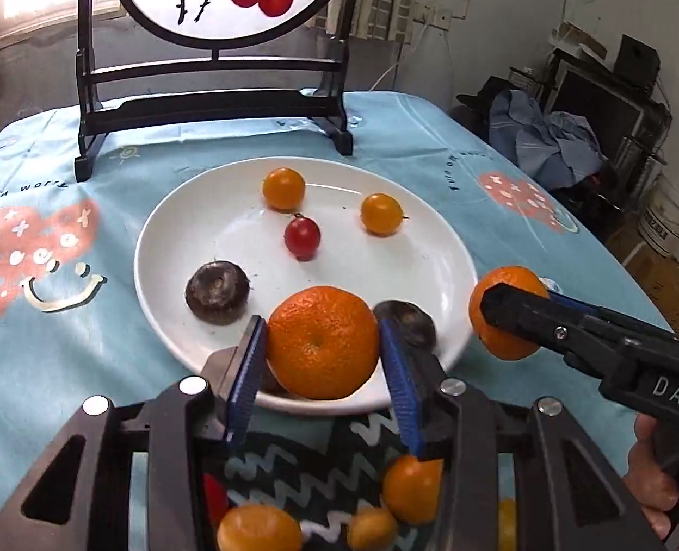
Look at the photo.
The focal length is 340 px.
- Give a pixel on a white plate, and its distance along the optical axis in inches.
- (191, 224), 10.0 inches
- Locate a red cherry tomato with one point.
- (302, 235)
